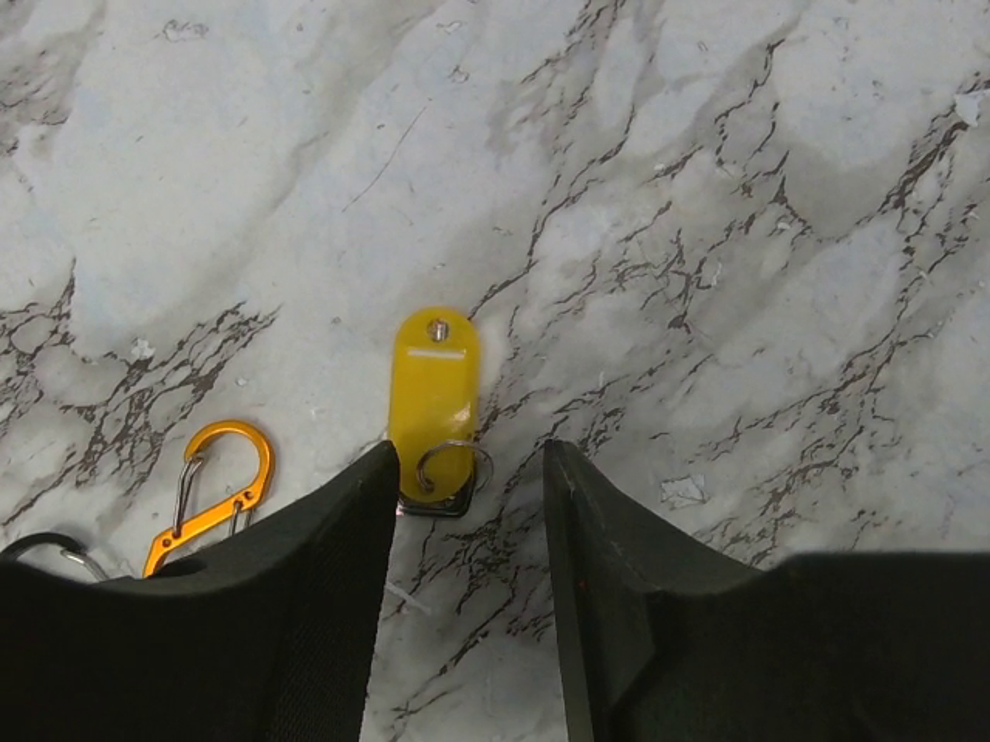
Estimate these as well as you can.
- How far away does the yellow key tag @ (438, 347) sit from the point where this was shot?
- 154 mm
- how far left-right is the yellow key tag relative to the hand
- Left by 8 mm
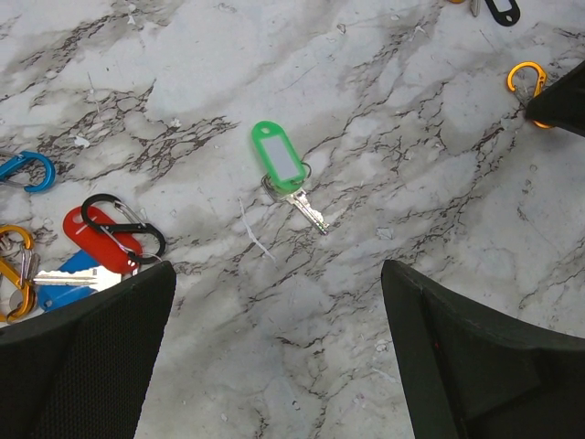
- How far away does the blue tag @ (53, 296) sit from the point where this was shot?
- 192 mm
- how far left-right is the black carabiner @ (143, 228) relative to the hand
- Left by 79 mm
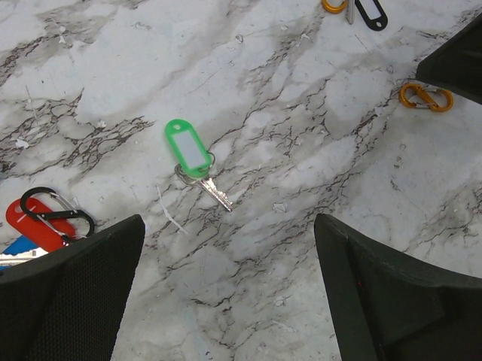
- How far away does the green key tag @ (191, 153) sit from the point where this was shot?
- 217 mm
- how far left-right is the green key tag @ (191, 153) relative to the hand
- Left by 30 mm
